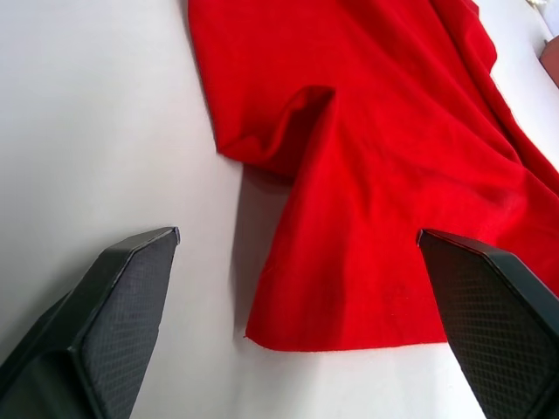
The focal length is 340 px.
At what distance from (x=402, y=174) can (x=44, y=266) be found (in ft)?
0.50

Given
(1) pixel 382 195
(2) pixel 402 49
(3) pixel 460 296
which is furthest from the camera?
(2) pixel 402 49

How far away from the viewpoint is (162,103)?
12.0 centimetres

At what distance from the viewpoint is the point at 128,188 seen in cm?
10.2

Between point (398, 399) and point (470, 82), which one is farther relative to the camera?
point (470, 82)

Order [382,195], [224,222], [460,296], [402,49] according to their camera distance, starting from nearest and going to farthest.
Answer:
[460,296], [224,222], [382,195], [402,49]

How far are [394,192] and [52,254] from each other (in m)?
0.14

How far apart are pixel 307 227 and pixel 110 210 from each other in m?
0.06

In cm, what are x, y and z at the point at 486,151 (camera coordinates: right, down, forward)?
(13.8, -3.7, 22.9)

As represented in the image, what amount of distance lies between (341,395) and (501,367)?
0.199 ft

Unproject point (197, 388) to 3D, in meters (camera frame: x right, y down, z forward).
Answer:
(-0.022, 0.049, 0.091)

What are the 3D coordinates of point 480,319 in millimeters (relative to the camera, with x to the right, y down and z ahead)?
(42, 24, 72)

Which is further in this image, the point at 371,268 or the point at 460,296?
the point at 371,268

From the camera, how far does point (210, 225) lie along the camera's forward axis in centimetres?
11.1

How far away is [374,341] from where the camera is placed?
0.401ft

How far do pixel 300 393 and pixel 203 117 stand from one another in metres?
0.10

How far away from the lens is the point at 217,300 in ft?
0.34

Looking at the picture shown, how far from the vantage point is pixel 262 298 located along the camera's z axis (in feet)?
0.34

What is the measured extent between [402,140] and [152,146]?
134 millimetres

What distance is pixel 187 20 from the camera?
140mm

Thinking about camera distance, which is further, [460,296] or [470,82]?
[470,82]

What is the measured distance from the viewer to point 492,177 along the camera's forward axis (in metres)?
0.23

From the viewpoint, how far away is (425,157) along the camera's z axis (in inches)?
7.71
